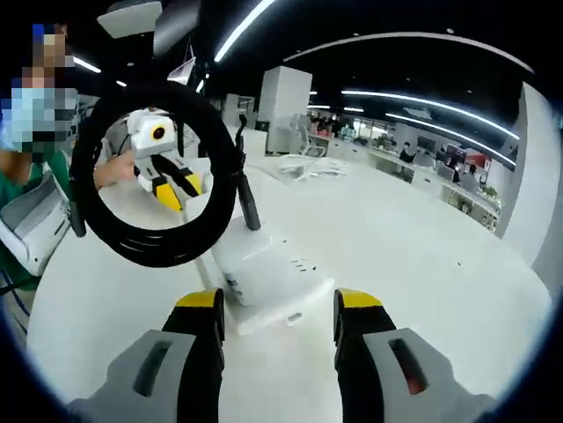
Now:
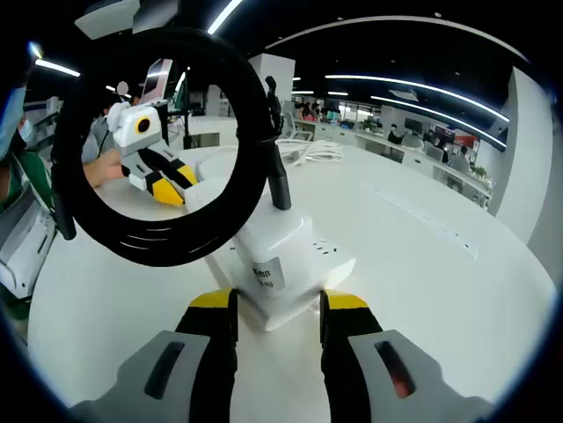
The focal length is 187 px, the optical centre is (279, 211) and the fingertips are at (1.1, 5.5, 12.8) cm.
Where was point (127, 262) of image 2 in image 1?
[126, 260]
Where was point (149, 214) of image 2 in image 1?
[153, 215]
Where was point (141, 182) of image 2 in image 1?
[147, 184]
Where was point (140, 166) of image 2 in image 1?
[149, 169]
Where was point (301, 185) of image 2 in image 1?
[302, 201]
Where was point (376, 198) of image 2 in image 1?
[371, 216]
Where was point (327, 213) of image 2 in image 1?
[320, 228]
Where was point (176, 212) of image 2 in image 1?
[173, 218]
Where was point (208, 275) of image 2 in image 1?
[196, 275]
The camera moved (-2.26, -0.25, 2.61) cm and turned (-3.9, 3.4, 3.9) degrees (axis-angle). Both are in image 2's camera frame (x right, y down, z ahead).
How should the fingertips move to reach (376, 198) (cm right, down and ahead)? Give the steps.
Same point in image 1: (371, 216)
Lens distortion: small
Corrected for the turn = (371, 216) rotated by (3.9, -3.4, -3.9) degrees = (357, 198)
Shift in x = 357 - 376 = -19 px
Pixels from centre = 357 - 279 = 78 px
Depth = (focal length * move right - pixels from centre * move ahead) / shift = (187 * (-2.26) - 78 * 2.61) / (-19) = (-422.62 - 203.58) / (-19) = -626.2 / (-19) = 33.0 cm
Right of the camera ≈ 18.8 cm
Down from the camera ≈ -2.5 cm
Offset = (right, down, depth) - fingertips = (18.8, -2.5, 33.0) - (1.1, 5.5, 12.8) = (17.7, -8.0, 20.2) cm
Between the fingers? no
